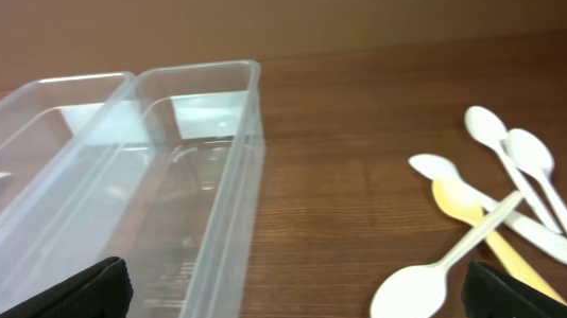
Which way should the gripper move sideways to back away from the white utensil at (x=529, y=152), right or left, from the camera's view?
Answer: left
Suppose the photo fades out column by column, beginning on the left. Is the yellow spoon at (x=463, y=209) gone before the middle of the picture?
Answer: no
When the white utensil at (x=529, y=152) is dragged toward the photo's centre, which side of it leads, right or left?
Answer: left
